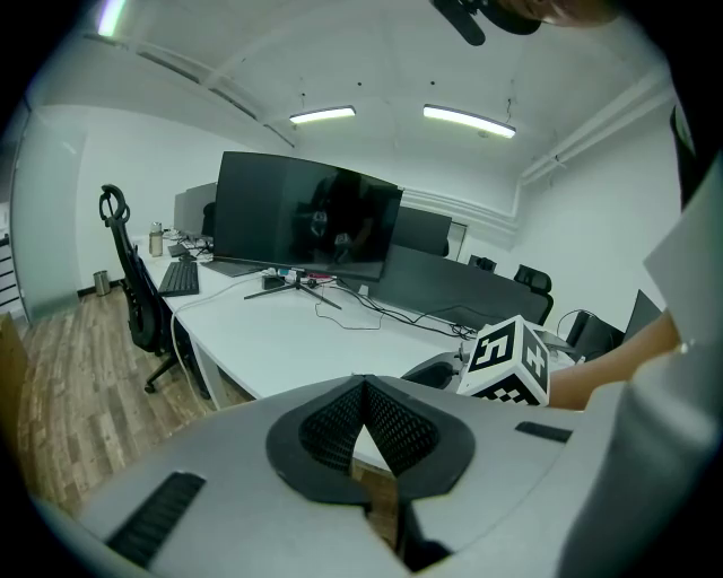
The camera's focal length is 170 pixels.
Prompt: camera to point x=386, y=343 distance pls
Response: 462 mm

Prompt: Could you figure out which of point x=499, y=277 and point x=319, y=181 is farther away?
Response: point x=499, y=277

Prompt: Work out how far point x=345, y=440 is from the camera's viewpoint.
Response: 75 mm

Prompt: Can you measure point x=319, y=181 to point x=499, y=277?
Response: 739 mm

